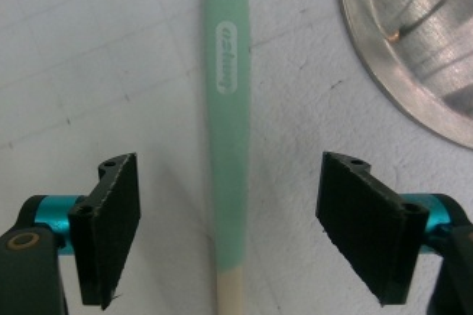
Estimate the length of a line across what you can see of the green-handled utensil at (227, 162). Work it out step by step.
Real span ≈ 1.4 cm
Opposite edges: (210, 163), (248, 162)
Span in the image = sqrt((248 - 210)^2 + (163 - 162)^2) = 38 px
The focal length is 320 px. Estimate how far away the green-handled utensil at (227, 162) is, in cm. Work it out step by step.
Depth = focal length * real span / span in the image = 320 * 1.4 / 38 = 11.8 cm
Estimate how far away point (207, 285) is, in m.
0.12
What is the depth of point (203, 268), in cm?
12.2
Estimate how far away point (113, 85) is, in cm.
11.6
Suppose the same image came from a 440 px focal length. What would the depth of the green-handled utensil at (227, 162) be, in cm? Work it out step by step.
Depth = focal length * real span / span in the image = 440 * 1.4 / 38 = 16.2 cm
